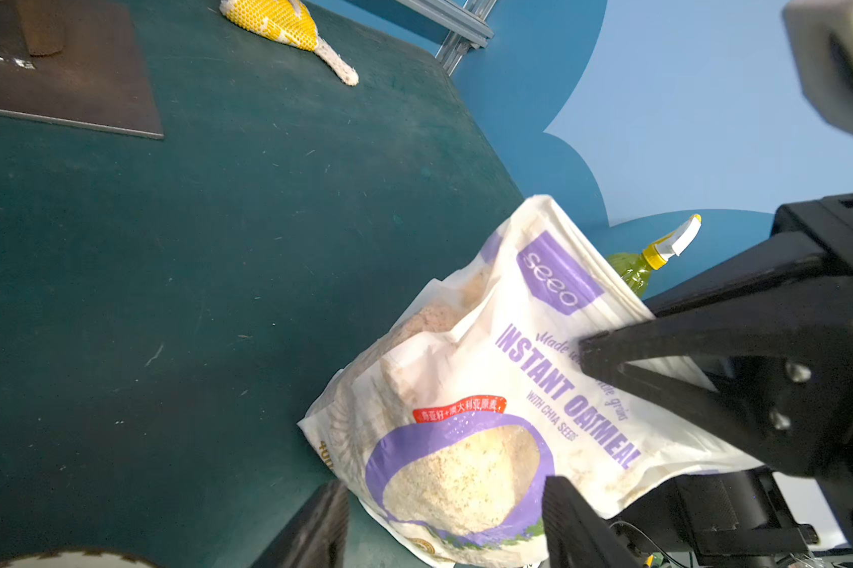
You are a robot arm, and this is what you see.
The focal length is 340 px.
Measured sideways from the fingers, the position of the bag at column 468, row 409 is 0.8 centimetres to the right.
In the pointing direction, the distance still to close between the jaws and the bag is 3.7 centimetres.
